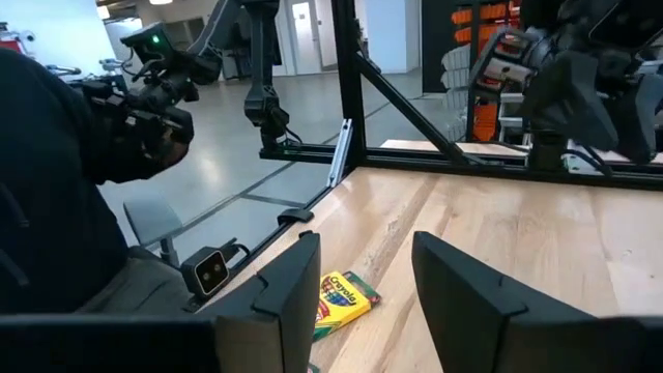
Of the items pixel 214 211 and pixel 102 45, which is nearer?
pixel 214 211

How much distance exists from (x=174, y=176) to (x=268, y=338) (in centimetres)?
355.3

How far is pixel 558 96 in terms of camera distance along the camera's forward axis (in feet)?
0.859

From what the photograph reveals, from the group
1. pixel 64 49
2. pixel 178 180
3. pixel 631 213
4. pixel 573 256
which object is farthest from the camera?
pixel 64 49

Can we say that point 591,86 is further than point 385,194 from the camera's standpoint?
No

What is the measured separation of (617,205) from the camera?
489mm

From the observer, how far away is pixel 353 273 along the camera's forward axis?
0.415m

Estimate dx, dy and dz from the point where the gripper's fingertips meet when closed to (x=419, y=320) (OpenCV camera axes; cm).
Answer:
(7.9, 11.9, 23.7)

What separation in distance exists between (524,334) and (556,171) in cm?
63.1

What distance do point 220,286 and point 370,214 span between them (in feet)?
0.836

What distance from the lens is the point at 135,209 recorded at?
0.840 metres

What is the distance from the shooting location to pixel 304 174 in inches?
115.00

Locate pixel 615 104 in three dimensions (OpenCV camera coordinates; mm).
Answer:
(227, -67, 265)

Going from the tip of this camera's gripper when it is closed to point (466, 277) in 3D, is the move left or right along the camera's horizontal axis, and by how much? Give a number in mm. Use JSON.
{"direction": "right", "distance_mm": 19}

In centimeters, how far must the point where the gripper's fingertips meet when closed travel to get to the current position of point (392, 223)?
42.2

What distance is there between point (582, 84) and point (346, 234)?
0.344 metres

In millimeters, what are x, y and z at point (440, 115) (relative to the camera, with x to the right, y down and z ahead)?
(1086, -732, 3356)

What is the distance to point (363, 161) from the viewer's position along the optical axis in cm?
74.3

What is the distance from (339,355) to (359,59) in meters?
0.522

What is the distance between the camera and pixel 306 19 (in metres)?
5.281

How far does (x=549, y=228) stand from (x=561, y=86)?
0.273 meters

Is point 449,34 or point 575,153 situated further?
point 449,34

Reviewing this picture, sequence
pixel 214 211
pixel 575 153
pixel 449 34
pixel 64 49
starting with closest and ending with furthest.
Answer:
pixel 575 153 < pixel 214 211 < pixel 449 34 < pixel 64 49

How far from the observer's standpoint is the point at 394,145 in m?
0.805

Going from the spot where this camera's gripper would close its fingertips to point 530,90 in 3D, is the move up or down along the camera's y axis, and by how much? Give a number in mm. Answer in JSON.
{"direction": "up", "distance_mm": 99}

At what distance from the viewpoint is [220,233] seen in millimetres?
2174

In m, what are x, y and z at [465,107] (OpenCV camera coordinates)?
(1.058, -0.645, 2.653)
